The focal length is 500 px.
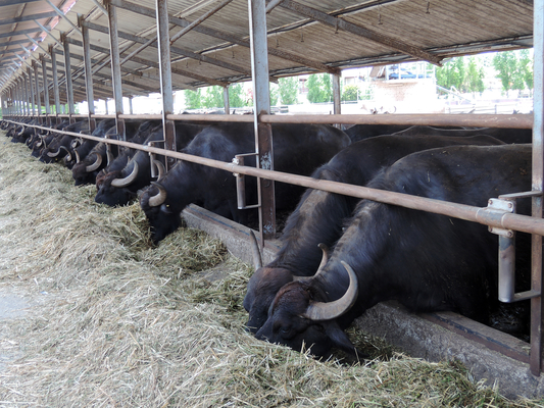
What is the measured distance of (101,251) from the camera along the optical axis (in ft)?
16.8

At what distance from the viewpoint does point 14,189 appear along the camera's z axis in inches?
389

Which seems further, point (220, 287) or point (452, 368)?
point (220, 287)

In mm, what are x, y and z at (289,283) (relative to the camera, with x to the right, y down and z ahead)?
(110, 502, 3201)

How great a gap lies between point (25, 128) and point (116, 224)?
19589mm

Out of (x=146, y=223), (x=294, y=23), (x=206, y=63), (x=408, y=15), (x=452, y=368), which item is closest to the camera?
(x=452, y=368)

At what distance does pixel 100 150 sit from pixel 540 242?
30.4ft

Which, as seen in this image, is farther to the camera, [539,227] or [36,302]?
[36,302]

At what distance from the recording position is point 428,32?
8168 mm

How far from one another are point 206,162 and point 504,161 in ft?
8.56

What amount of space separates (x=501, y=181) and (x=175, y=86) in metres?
18.1

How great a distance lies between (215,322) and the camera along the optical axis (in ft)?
10.5

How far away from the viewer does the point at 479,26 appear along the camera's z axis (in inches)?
297

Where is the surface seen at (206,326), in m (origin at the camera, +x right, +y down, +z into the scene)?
(-0.40, 0.76, 3.10)

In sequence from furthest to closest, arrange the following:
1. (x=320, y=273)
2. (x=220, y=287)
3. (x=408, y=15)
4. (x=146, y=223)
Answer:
(x=408, y=15), (x=146, y=223), (x=220, y=287), (x=320, y=273)

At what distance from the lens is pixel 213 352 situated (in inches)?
109

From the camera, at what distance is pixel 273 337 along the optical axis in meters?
3.00

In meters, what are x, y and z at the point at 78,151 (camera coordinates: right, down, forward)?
(-4.52, -1.23, 11.63)

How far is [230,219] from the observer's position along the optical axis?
6.38 meters

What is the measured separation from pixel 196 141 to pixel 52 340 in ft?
12.6

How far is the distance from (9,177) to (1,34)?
6.30m

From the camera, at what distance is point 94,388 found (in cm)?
275

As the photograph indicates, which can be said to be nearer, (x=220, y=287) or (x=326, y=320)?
(x=326, y=320)
